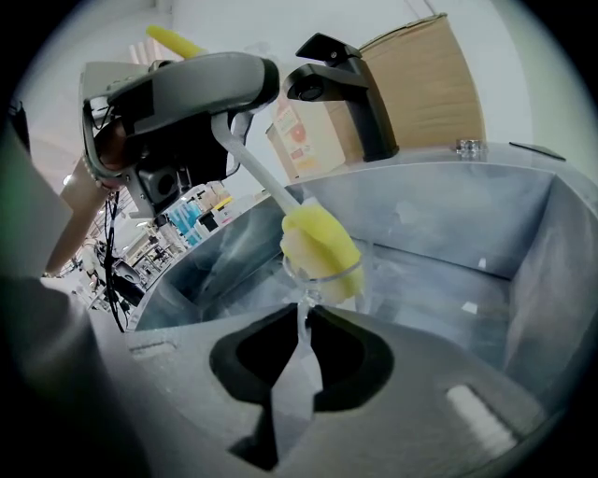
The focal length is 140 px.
Measured from the camera, the spot at (177, 302) sits behind the spot at (392, 309) by 66 millimeters.
By my estimate, the spot at (405, 222) is 163 millimeters from the camera.
The picture puts the spot at (260, 241) at a depth of 315 millimeters.
Seen from the camera, of the spot at (350, 111) and the spot at (326, 172) the further one is the spot at (326, 172).
